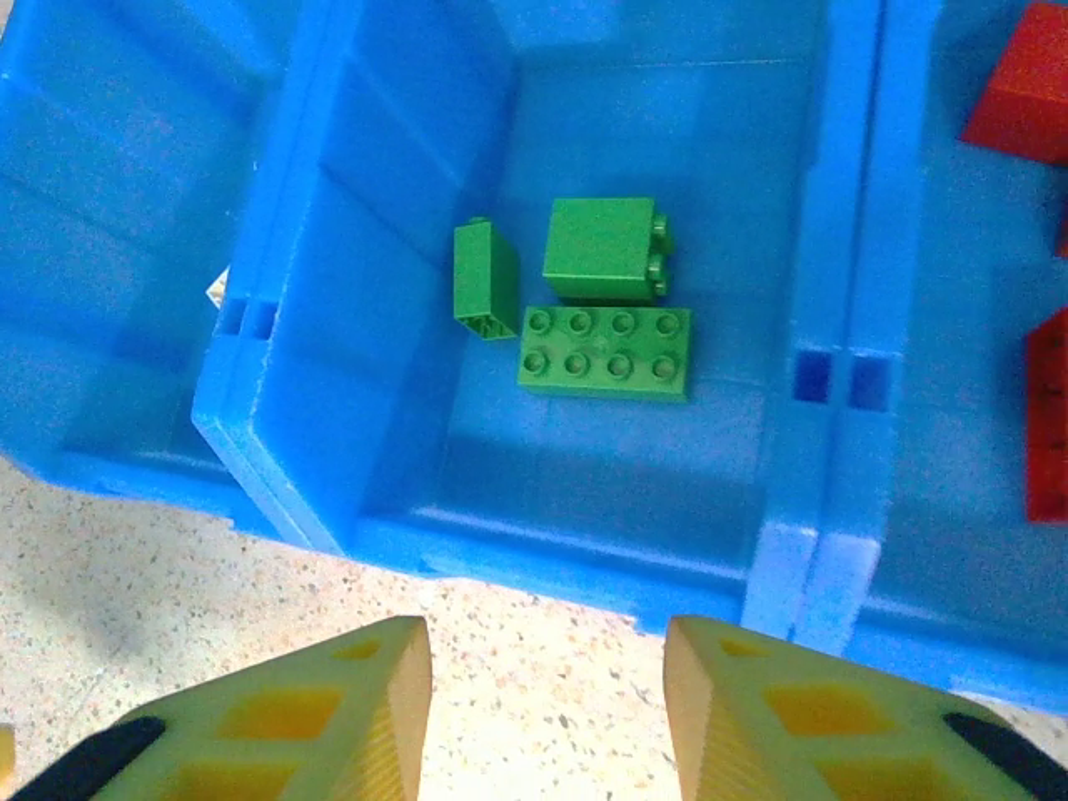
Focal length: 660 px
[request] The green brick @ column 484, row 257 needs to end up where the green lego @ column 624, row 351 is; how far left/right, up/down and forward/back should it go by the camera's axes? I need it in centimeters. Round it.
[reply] right by 5 centimetres; down by 4 centimetres; back by 1 centimetre
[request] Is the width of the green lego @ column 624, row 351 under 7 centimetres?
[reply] yep
